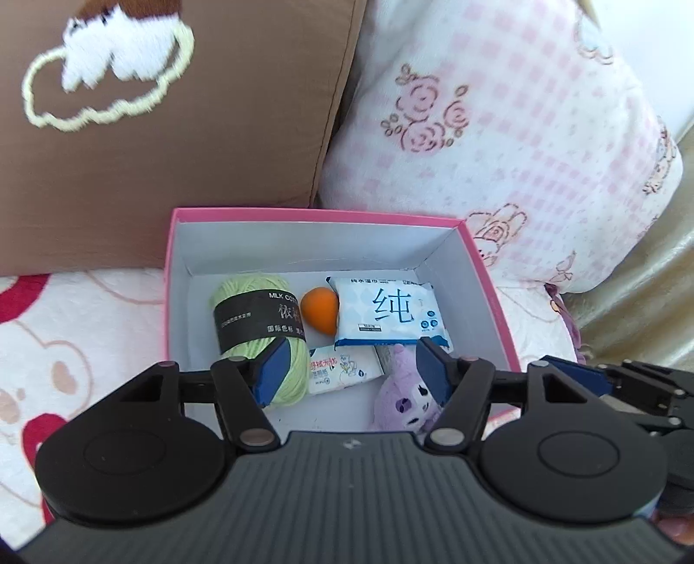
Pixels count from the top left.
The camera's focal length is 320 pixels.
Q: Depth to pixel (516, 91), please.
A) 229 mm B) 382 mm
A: A)
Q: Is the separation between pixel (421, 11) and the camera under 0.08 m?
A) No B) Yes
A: A)
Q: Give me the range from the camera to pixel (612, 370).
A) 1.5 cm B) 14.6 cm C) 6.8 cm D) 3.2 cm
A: B)
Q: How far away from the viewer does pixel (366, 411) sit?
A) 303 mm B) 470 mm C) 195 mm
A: A)
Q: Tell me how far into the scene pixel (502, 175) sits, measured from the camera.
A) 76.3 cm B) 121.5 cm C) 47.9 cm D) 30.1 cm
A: D)
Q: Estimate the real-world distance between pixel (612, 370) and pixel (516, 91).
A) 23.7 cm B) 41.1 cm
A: A)
